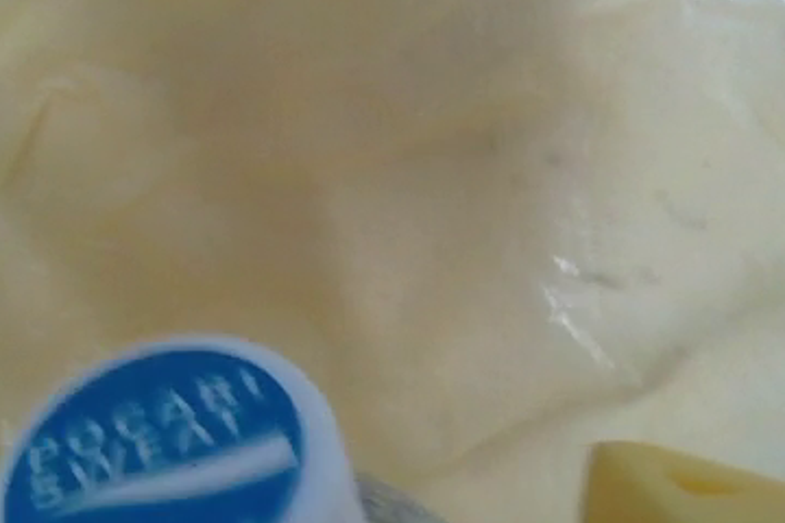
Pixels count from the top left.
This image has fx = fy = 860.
what sideways move puts the gripper in line with the Pocari Sweat bottle at (179, 506)?
For the fingers to line up with the Pocari Sweat bottle at (179, 506), the hand should shift 1 centimetre left.
Estimate the camera's range to the Pocari Sweat bottle at (179, 506).
The Pocari Sweat bottle at (179, 506) has a depth from the camera of 6 centimetres.
